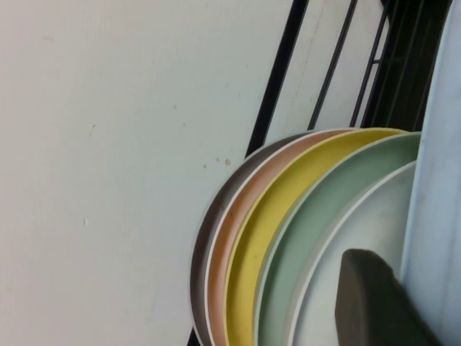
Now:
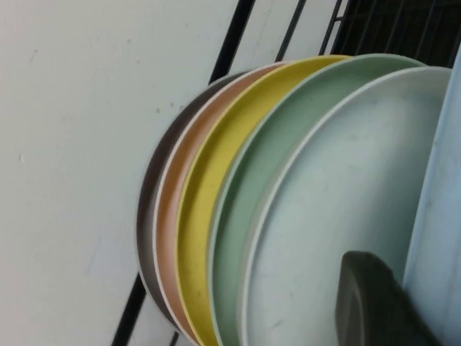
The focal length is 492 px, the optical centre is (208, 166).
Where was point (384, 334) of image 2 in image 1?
on the gripper
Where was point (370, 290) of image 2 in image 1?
on the gripper
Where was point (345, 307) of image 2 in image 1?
on the gripper
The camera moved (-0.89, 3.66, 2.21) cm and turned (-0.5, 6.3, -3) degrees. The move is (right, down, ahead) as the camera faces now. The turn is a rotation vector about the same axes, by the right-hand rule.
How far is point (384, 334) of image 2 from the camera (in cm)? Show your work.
In image 1: it moves with the camera, so can't triangulate
Depth by eye ≈ 7.8 cm
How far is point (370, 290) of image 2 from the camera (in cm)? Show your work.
In image 1: it moves with the camera, so can't triangulate
Depth by eye ≈ 9.2 cm
